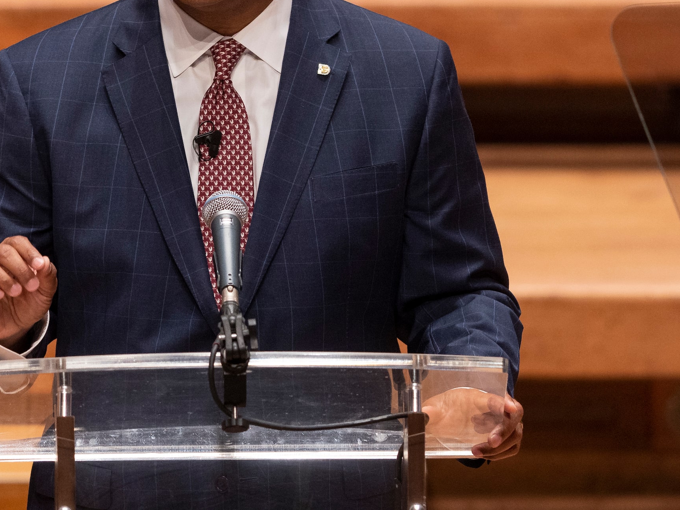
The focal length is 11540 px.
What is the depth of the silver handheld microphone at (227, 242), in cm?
1161.5
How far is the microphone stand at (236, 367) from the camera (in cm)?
1158.8
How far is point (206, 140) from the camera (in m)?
11.919
